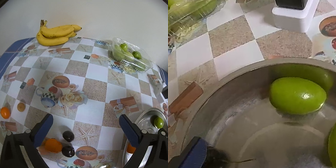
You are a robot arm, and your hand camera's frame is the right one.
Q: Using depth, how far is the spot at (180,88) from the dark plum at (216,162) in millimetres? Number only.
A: 127
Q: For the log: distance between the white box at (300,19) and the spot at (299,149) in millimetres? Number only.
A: 154
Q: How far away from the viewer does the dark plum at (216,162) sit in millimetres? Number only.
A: 165
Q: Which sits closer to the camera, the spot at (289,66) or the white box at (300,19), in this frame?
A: spot at (289,66)
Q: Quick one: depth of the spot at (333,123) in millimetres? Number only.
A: 158
